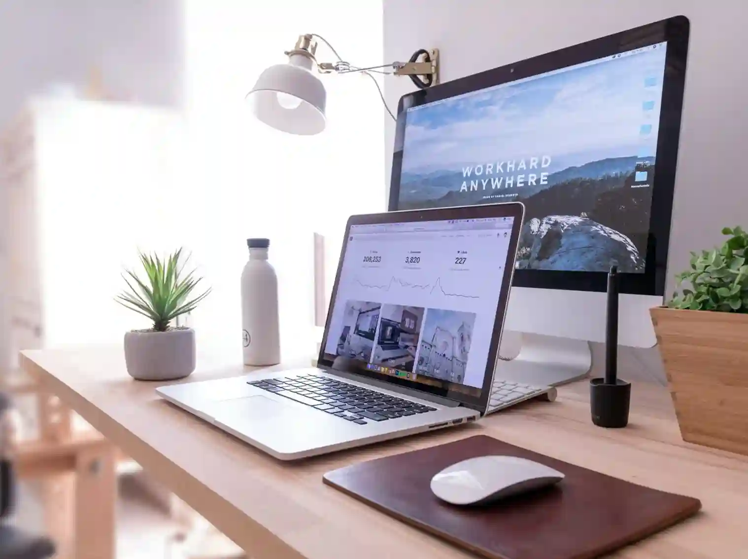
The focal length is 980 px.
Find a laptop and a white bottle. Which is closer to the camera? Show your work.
Laptop: at (387, 340), depth ≈ 120.9 cm
White bottle: at (259, 306), depth ≈ 139.4 cm
Comparison: 120.9 < 139.4
Closer to the camera: laptop
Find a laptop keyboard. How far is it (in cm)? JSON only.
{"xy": [341, 398], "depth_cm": 112.2}
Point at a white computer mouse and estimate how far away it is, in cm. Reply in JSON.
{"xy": [491, 479], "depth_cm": 84.2}
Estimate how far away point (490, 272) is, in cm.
111.3
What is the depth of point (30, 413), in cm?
208.1
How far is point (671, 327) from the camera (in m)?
0.989
